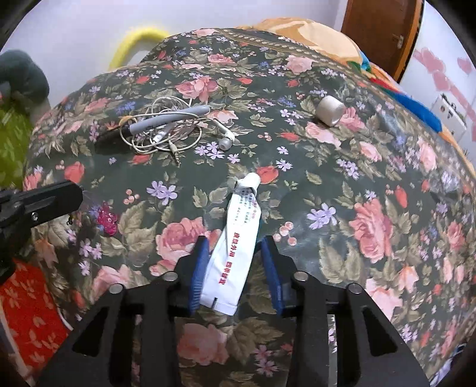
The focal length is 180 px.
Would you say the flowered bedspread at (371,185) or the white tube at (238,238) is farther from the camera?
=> The flowered bedspread lies farther out.
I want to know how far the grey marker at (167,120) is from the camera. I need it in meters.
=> Approximately 0.162 m.
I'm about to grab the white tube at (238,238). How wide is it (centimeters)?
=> Just about 2.5 cm.
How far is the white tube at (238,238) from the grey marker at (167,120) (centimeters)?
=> Roughly 13.0 cm.
